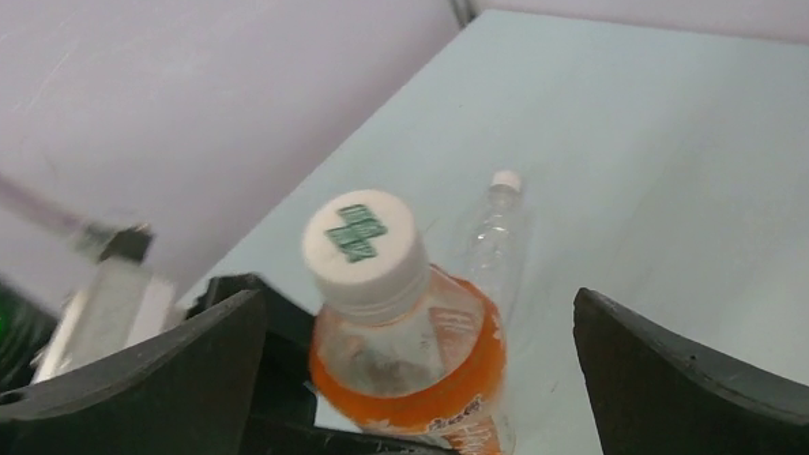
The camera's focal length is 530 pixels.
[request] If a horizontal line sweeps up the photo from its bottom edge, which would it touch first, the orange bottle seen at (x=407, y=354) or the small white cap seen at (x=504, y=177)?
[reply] the orange bottle
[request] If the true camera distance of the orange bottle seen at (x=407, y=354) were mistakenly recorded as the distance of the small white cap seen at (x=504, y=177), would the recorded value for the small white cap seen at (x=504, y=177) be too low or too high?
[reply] too low
